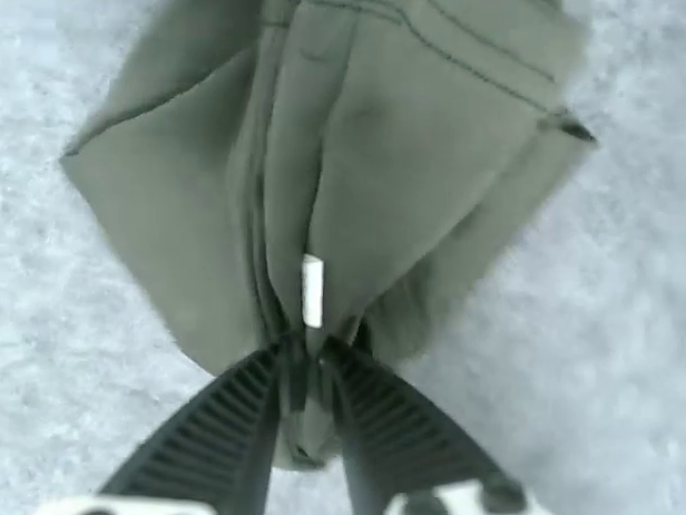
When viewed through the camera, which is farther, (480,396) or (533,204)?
(480,396)

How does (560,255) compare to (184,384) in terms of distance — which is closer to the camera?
(560,255)

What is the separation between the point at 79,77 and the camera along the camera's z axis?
191 mm

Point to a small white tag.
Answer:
(313,292)

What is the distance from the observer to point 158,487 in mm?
80

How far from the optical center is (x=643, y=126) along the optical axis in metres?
0.182

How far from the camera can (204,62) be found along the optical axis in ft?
0.568

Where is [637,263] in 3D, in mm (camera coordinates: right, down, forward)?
(113, 2, 194)

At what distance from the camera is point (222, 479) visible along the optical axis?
83 millimetres

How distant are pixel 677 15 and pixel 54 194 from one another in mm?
240

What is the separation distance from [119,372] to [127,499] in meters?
0.158

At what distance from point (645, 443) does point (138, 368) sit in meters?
0.218

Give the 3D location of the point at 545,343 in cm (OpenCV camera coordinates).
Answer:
(8.1, 3.5, 20.4)

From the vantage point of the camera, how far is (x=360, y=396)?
10.6cm

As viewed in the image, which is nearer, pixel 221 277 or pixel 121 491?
pixel 121 491

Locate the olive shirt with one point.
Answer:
(408, 161)

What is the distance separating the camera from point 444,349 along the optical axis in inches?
8.12

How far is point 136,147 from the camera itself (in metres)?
0.180

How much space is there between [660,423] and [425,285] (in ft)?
0.392
